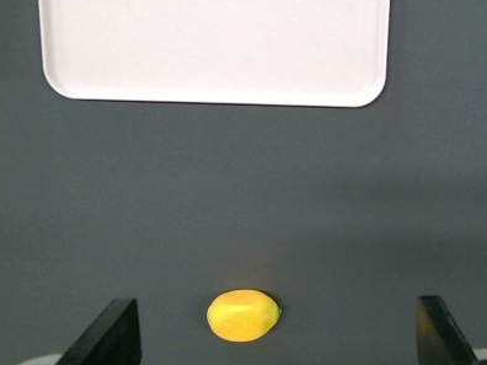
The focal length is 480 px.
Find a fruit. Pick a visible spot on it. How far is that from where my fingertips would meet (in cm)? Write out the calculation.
Where the fingertips would meet: pixel (274, 299), depth: about 16.3 cm
Fruit: pixel (244, 316), depth: about 54.1 cm
Forward = object depth - fingertip depth = 54.1 - 16.3 = 37.8 cm
Right of the fingertips: about -6.3 cm
Down from the fingertips: about 14.1 cm
Straight-line distance = sqrt(forward^2 + right^2 + down^2) = sqrt(37.8^2 + (-6.3)^2 + 14.1^2) = 40.8 cm
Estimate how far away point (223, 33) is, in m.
0.521
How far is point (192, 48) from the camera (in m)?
0.525
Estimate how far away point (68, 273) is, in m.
0.576
